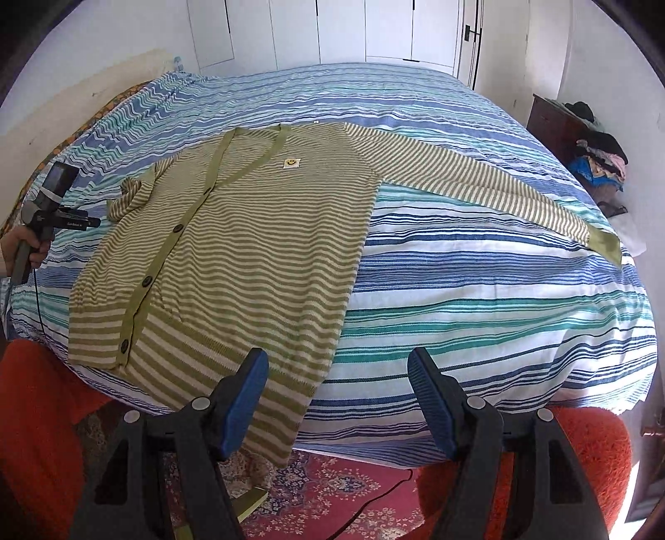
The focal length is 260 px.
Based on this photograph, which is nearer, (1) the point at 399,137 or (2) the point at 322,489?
(1) the point at 399,137

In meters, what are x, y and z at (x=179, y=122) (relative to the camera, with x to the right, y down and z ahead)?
(-0.578, -0.605, 0.669)

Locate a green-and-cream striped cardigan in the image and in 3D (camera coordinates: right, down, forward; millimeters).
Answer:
[258, 232], at (-85, -59, 268)

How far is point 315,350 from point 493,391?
140mm

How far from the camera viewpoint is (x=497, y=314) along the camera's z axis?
18.8cm

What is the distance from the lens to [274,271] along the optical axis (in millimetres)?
230

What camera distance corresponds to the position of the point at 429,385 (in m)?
0.088

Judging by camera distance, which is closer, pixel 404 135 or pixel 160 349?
pixel 160 349

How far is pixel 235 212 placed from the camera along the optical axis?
0.294 meters

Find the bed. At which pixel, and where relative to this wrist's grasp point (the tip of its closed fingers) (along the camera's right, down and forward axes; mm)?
(498,315), offset (139, -11, 58)

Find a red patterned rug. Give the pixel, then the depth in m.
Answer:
(353, 489), 0.479 m

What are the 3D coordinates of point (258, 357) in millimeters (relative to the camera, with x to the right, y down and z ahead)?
(-34, 31, 105)

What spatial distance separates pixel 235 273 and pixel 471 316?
21.5cm

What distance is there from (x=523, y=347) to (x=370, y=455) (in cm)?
15.6

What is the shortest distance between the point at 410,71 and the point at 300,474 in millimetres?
1743

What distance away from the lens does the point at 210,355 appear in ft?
0.601

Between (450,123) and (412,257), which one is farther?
(450,123)

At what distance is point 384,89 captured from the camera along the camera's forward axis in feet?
2.192

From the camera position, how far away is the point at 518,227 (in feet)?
0.846

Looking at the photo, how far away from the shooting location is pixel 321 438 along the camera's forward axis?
17.3 centimetres

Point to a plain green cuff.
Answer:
[604, 245]
